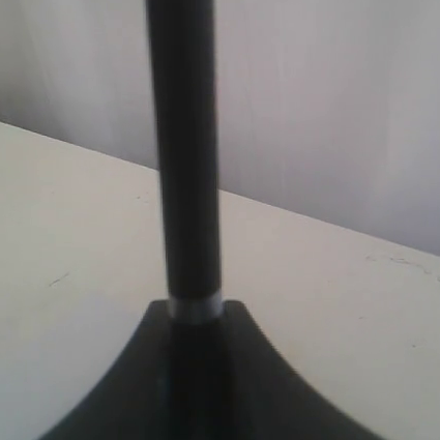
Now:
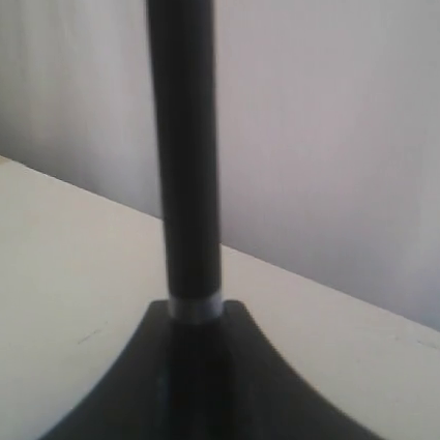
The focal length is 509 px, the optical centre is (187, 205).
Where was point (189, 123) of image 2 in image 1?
moved
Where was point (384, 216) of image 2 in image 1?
[354, 138]
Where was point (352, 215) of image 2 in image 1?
[322, 140]
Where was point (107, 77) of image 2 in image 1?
[62, 15]
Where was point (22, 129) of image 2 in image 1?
out of view
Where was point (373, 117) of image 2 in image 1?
[338, 33]
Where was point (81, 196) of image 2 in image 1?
[47, 144]
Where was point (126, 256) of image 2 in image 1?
[96, 200]
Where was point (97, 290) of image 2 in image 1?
[67, 235]
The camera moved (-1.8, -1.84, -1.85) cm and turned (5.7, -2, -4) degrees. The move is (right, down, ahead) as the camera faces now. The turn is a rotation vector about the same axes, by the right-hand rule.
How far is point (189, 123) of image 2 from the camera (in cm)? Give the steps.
Match in image 1: it moved, so can't triangulate
Depth by eye ≈ 8.0 cm
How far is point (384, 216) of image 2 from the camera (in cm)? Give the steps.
Match in image 1: (354, 138)
Lens distortion: small
Without the rotation = (354, 138) rotated by (-5.7, 2, 4) degrees = (375, 201)
Parallax in y = 201 − 216 = -15 px
Pixels from centre = 201 − 205 = -4 px
Depth = (focal length × move down − pixels from centre × move ahead) / parallax = (509 × (-1.84) − (-4) × (-1.85)) / (-15) = (-936.56 − 7.4) / (-15) = -943.96 / (-15) = 62.9 cm
